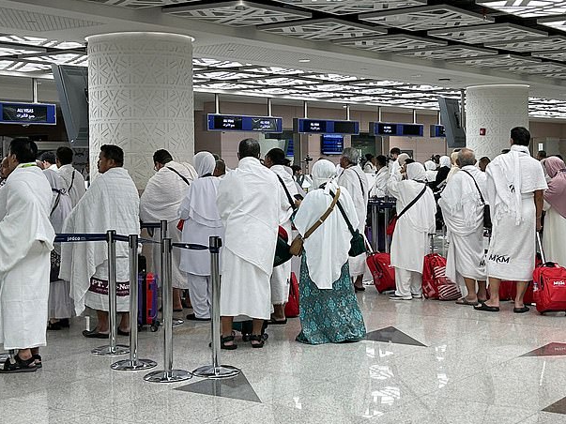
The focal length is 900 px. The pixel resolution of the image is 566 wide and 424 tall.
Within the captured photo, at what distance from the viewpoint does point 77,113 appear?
14.2m

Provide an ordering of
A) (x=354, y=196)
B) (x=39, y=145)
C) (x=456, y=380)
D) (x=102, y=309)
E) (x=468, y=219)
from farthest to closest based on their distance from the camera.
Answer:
1. (x=39, y=145)
2. (x=354, y=196)
3. (x=468, y=219)
4. (x=102, y=309)
5. (x=456, y=380)

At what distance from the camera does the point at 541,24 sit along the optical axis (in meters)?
14.5

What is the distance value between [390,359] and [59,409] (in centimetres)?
289

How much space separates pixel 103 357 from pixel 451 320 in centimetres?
381

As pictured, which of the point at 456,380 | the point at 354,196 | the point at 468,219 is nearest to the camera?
the point at 456,380

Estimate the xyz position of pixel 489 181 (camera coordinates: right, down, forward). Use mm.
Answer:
(2285, -339, 10120)

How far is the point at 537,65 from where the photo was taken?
1908 cm

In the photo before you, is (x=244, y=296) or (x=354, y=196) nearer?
(x=244, y=296)

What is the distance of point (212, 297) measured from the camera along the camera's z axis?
23.9 ft

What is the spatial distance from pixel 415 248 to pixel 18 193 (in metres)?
5.68

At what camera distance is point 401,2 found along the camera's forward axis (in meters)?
11.6

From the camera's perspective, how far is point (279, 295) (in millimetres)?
9277

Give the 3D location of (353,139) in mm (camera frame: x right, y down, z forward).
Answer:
(2761, -2866, 35525)

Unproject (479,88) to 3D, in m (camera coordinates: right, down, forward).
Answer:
(4.59, -2.90, 21.35)

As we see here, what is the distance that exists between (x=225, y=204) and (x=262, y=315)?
1032 mm

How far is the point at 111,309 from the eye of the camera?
25.6 ft

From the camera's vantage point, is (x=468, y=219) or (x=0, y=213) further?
(x=468, y=219)

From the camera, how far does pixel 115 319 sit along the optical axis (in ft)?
27.5

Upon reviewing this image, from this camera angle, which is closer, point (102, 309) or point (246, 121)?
point (102, 309)

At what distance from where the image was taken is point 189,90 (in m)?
12.8

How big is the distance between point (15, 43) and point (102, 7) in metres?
3.43

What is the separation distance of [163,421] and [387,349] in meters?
2.92
